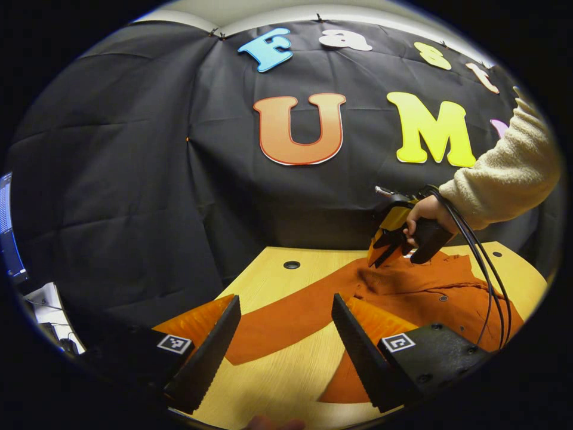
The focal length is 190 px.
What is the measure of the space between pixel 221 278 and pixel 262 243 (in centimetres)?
27.3

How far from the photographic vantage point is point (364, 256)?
1.921 feet

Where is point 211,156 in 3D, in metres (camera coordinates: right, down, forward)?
(-0.287, -0.256, 0.661)

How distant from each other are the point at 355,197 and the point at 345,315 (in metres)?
0.531

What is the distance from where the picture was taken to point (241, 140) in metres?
0.645

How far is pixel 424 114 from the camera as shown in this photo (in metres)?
0.452

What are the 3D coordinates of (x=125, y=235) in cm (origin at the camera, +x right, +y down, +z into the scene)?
(-55.0, 7.6, 47.4)

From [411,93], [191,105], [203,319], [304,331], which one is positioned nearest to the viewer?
[203,319]

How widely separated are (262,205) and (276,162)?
0.584 feet

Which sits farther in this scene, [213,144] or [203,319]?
[213,144]

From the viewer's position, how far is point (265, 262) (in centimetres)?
60.1

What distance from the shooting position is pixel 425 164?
48.9 cm

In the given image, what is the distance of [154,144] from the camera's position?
1.749 feet

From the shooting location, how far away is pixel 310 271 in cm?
52.4

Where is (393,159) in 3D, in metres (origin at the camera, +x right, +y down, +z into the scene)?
(0.343, -0.207, 0.525)

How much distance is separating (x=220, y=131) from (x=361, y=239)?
0.696m

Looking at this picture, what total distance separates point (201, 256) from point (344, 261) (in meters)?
0.548

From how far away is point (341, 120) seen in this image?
1.841 ft

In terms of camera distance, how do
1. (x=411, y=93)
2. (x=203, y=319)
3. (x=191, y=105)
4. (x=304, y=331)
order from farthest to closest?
(x=191, y=105), (x=411, y=93), (x=304, y=331), (x=203, y=319)

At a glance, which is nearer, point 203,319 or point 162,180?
point 203,319

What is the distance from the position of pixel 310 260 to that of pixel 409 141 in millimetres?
564

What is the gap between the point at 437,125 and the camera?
443 mm
